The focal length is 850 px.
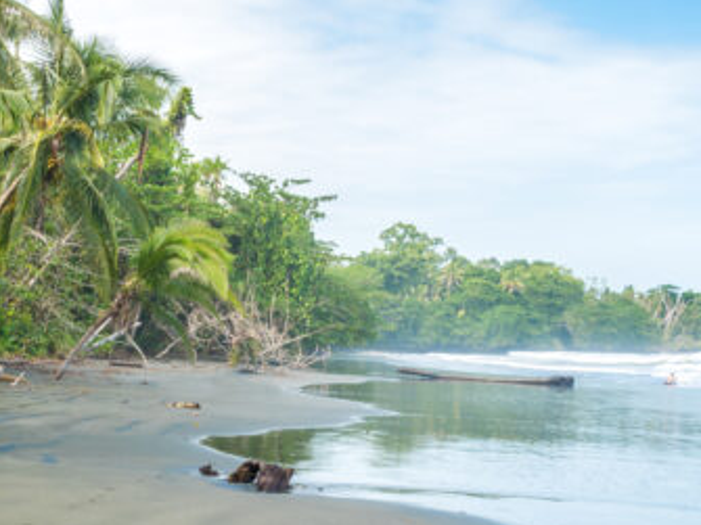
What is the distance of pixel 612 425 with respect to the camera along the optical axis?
14873 millimetres

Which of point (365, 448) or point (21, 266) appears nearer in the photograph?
point (365, 448)

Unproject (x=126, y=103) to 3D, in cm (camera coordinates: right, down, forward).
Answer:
(-596, -423, 2192)

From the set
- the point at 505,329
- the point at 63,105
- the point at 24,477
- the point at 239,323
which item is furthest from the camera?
the point at 505,329

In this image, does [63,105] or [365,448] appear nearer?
[365,448]

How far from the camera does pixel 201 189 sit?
3619 cm

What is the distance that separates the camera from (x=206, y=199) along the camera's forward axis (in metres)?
34.4

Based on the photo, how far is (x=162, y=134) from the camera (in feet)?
81.5

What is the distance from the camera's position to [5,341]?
17.9 m

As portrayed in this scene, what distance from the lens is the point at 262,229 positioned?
34.9m

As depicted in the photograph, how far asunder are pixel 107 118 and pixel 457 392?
36.3 feet

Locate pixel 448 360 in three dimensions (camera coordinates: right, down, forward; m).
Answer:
(5.45, 5.79, 52.17)

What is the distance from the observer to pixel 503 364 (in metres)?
49.5

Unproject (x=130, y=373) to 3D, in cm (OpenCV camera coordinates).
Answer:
(-520, 263, 1954)

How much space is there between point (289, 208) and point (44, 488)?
3084 cm

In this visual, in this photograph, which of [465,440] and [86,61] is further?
[86,61]

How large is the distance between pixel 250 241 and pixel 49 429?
2624 cm

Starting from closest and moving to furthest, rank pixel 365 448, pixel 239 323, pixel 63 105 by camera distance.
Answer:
pixel 365 448 → pixel 63 105 → pixel 239 323

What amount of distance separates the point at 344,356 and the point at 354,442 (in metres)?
36.1

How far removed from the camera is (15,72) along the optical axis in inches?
728

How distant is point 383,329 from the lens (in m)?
69.7

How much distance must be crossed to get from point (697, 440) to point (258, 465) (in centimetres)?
884

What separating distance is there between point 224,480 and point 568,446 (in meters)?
5.88
